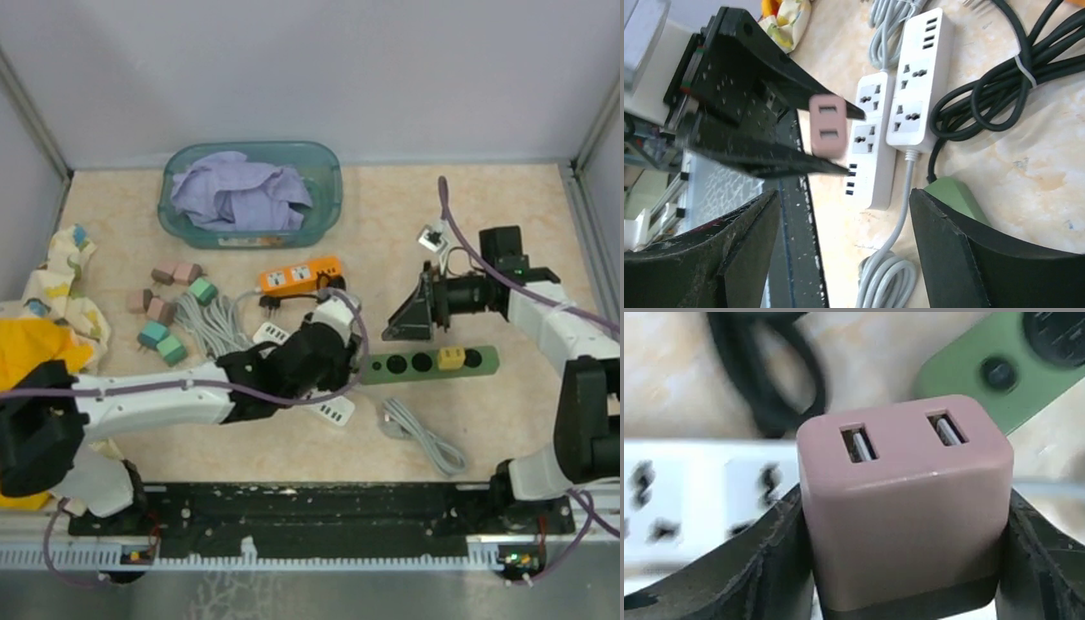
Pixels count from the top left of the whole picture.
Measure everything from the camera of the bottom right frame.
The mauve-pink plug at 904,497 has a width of 4 centimeters.
